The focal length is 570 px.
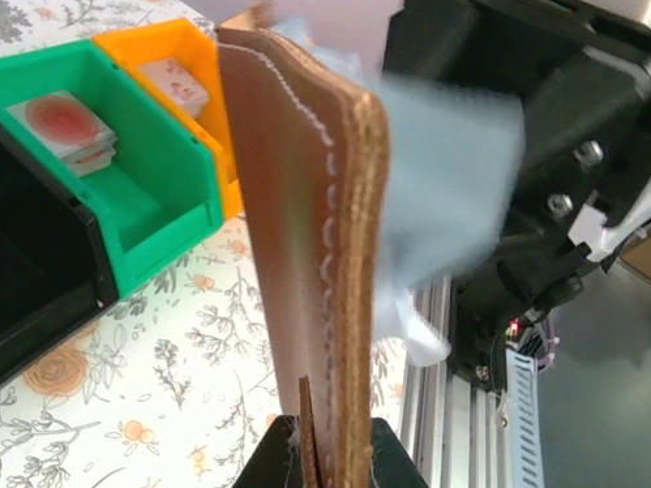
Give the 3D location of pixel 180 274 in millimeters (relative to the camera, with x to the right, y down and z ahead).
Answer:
(-118, 25, 461)

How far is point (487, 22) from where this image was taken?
169 millimetres

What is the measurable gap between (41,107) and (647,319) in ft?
2.77

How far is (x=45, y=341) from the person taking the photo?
1.108ft

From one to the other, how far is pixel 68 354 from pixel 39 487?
0.09 m

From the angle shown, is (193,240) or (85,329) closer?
(85,329)

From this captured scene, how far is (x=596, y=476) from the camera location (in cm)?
57.6

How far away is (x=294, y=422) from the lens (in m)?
0.09

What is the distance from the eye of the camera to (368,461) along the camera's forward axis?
2.69 inches

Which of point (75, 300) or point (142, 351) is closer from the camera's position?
point (75, 300)

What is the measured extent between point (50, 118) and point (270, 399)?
276 mm

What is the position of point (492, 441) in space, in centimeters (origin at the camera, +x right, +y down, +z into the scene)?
(15.7, 18.5, 52.8)

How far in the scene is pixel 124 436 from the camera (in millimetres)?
362

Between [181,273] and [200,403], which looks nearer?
[200,403]

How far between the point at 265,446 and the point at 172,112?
409mm

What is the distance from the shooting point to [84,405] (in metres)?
0.36

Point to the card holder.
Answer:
(302, 221)

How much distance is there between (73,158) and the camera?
0.43 meters
